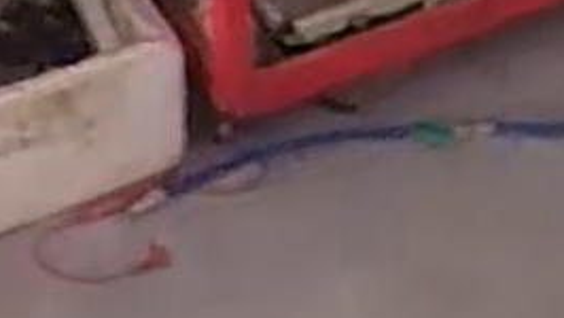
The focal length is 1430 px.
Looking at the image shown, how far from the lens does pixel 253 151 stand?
155.3cm

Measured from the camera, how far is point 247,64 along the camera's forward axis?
1.53 meters

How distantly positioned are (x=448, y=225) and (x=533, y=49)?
0.859 feet

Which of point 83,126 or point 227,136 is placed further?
point 227,136

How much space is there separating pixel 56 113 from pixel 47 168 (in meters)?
0.08

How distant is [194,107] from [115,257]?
0.19 metres

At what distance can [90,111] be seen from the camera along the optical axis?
140.9 cm

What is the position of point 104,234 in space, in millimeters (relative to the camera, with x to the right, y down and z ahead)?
(-183, 78, 1481)

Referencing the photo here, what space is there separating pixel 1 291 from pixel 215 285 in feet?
0.74

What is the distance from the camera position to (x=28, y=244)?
4.914 feet

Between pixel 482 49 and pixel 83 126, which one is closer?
pixel 83 126

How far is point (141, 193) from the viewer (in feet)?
4.90

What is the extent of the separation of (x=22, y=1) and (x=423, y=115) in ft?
1.54

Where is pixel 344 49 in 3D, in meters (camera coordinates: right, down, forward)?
(0.068, -0.120, 1.558)

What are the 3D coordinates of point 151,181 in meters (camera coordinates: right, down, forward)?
(-0.138, 0.024, 1.515)

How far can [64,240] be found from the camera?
149.0 centimetres

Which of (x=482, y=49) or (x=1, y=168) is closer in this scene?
(x=1, y=168)

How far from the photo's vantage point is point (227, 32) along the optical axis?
1.49 meters

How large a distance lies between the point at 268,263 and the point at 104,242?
0.562 ft

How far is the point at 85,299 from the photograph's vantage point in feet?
4.92

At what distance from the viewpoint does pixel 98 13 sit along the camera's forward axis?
5.385 feet
